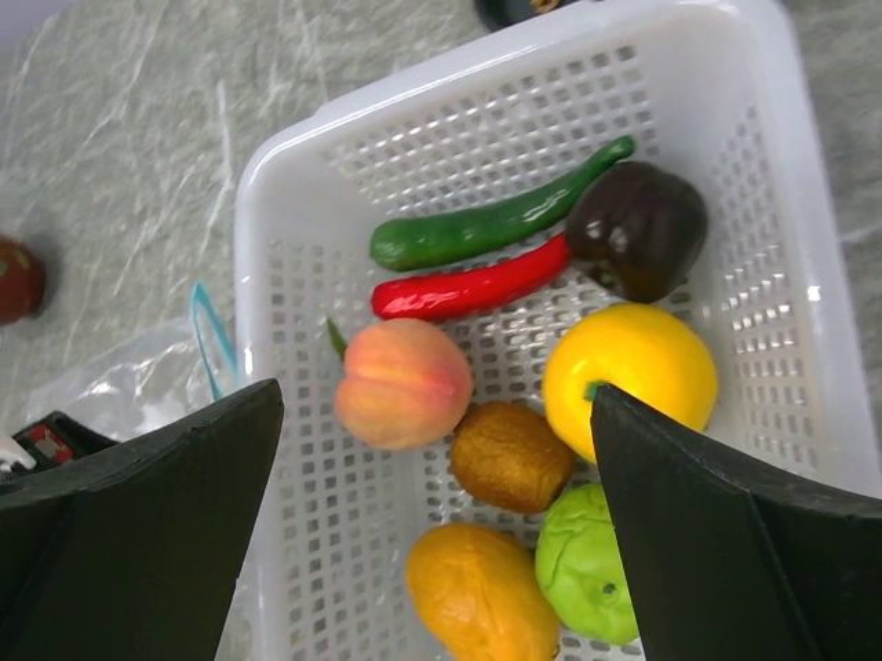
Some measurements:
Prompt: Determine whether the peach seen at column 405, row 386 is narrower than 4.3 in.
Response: Yep.

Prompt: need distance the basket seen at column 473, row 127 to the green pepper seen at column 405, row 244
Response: They're about 3.2 in apart.

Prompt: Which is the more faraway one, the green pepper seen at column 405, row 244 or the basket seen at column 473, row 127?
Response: That would be the green pepper.

